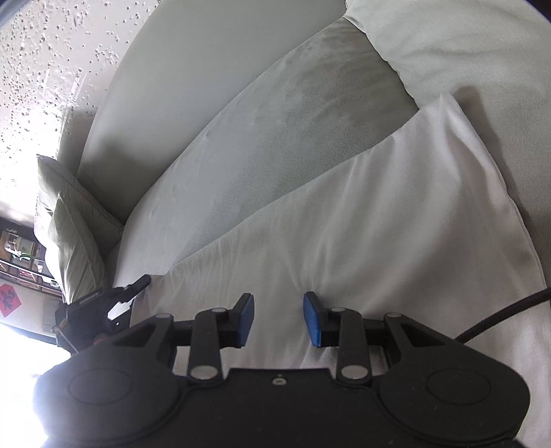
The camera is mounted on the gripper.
> Which one's nearer, the sofa seat @ x=275, y=113 or the white garment @ x=361, y=220?
The white garment.
> Determine the distance from the white garment @ x=361, y=220 to the sofa seat @ x=275, y=113. Use mm.
185 mm.
> Which of these two is further from the camera: the point at x=125, y=248, the point at x=116, y=95?
The point at x=125, y=248.
> If I'm looking through this camera, how far away is the point at x=396, y=320, in mm?
84 mm.
